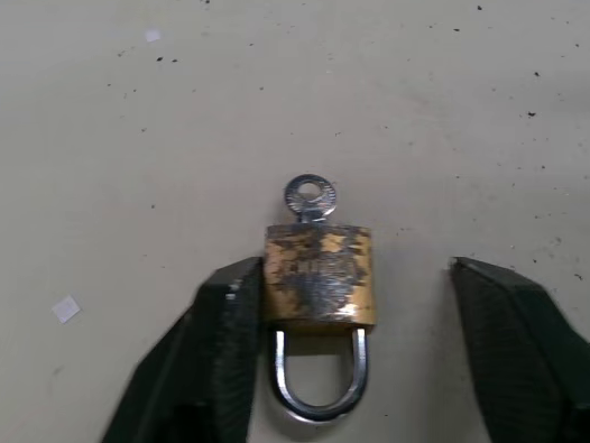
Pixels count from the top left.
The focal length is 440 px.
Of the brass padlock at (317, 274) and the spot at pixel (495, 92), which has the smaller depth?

The brass padlock at (317, 274) is closer.

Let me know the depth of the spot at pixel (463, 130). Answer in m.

Roughly 0.120m from the viewpoint.

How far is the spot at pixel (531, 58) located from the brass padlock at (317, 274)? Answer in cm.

I'd say 9.5cm.

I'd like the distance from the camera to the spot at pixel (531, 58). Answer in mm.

Roughly 128mm from the viewpoint.

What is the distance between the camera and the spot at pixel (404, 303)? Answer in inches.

3.9in.

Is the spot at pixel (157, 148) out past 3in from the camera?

yes

